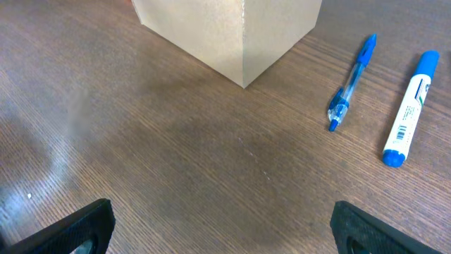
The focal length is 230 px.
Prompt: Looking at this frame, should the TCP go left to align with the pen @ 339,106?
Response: no

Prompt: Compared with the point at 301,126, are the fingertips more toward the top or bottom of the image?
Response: The fingertips are closer to the bottom edge than the point at 301,126.

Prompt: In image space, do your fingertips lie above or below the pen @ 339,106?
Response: The fingertips appear below the pen @ 339,106 in the image.

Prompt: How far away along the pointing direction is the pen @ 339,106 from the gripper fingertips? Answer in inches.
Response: 5.1 inches in the pointing direction.

